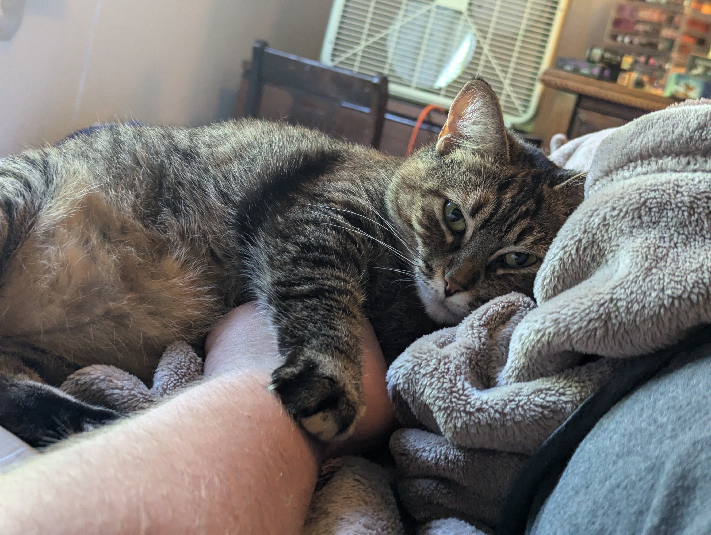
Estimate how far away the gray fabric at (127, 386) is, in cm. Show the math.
Opposite edges: (71, 395), (201, 358)
Real size ≈ 7.0 cm
Size in the image = √((201 - 71)² + (395 - 358)²) = 135 px
Focal length ≈ 560 px
Depth = focal length × real size / size in the image = 560 × 7.0 / 135 = 29.0 cm
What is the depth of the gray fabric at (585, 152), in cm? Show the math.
Opposite edges: (553, 136), (616, 128)
Real size ≈ 5.1 cm
Size in the image = √((616 - 553)² + (136 - 128)²) = 64 px
Depth = focal length × real size / size in the image = 560 × 5.1 / 64 = 44.6 cm
